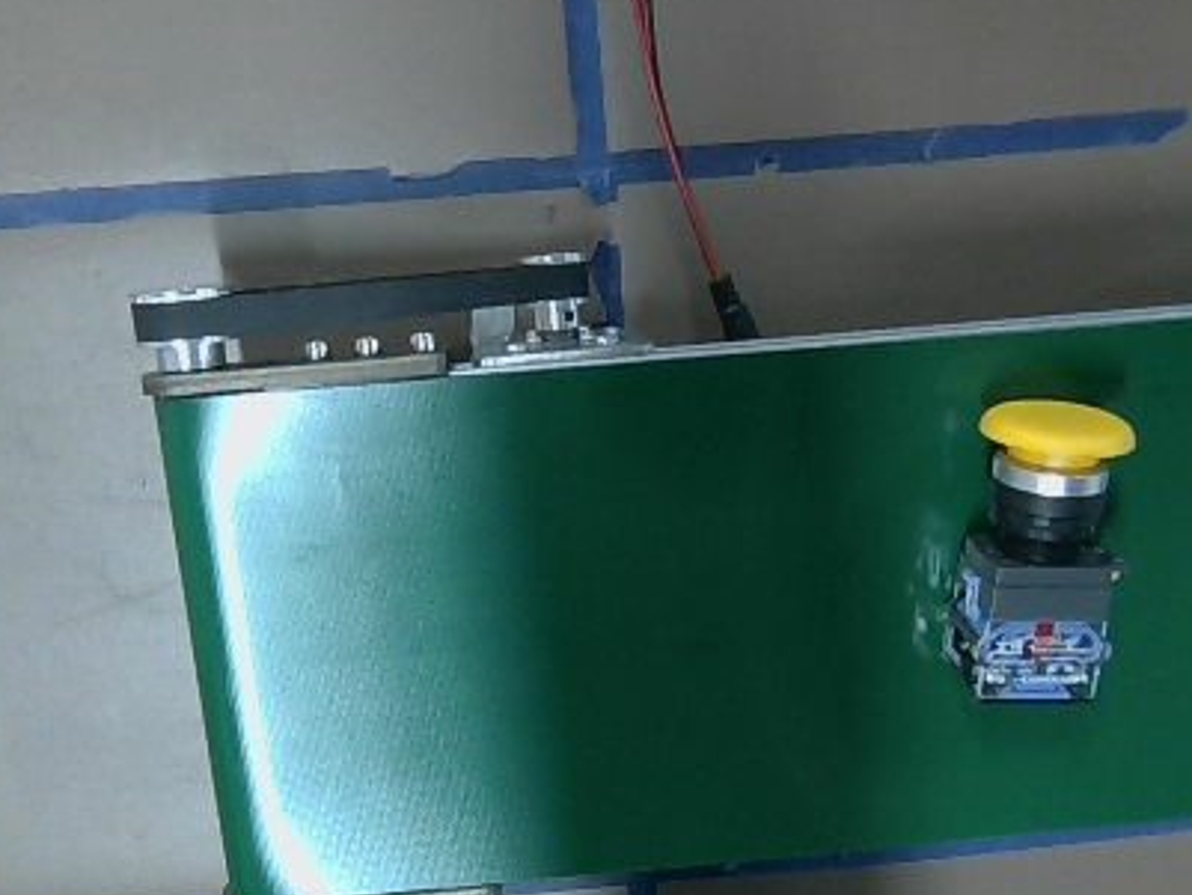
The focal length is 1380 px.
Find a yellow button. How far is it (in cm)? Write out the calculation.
Pixel: (1041, 432)
Endpoints: (981, 428), (1132, 443)
Apparent size = √((1132 − 981)² + (443 − 428)²) = 152 px
True size ≈ 3.8 cm
Depth = focal length × true size ÷ apparent size = 1380 × 3.8 ÷ 152 = 34.5 cm
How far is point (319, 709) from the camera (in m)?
0.385
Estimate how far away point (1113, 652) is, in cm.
39.5
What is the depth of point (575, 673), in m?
0.386
